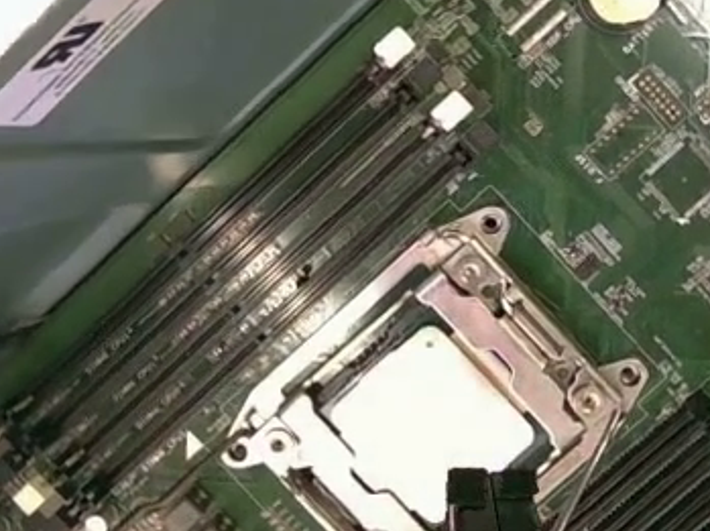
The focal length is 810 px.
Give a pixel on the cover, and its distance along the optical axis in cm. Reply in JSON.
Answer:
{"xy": [503, 310], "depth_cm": 21.0}

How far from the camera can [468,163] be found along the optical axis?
197mm

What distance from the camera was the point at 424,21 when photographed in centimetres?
20.6

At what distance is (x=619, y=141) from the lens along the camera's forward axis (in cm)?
20.5

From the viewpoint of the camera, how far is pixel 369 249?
0.215 m

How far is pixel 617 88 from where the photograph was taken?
20.3cm

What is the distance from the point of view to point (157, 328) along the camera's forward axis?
0.226m

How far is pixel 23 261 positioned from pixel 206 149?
0.179 ft

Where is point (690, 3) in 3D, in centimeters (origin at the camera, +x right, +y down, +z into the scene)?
(8.7, -6.8, 19.7)

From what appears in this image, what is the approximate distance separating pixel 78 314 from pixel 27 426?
0.033 metres

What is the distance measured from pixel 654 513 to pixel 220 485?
0.390ft

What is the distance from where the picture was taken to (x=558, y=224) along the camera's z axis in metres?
0.211

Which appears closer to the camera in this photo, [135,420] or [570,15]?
[570,15]

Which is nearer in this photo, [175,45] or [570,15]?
[175,45]

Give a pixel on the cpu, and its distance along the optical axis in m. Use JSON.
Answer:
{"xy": [399, 414], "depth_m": 0.216}

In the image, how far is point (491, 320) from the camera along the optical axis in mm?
210

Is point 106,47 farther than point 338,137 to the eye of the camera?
No

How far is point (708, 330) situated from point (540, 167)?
63mm

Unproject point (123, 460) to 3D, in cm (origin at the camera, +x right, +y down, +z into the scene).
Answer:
(-6.3, 5.3, 23.5)
